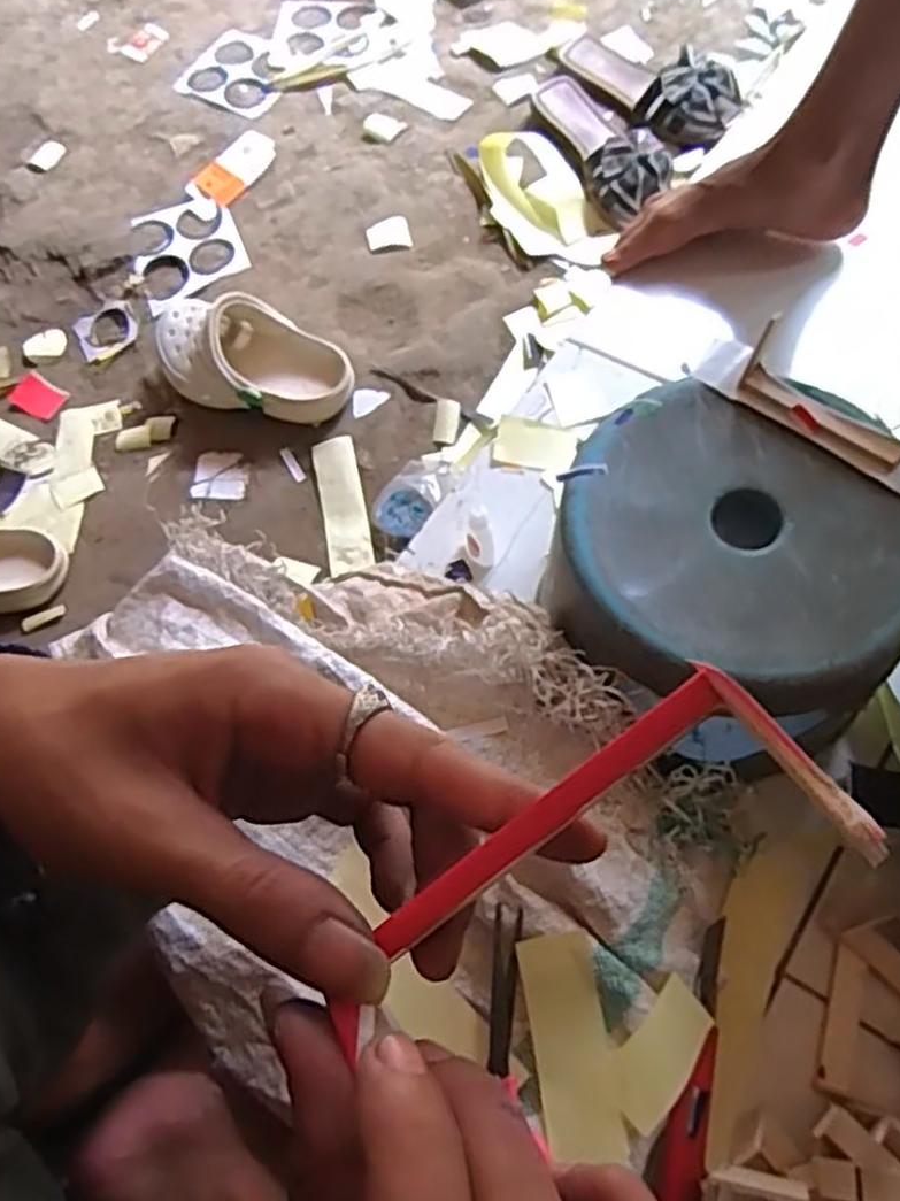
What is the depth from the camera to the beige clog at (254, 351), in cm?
93.4
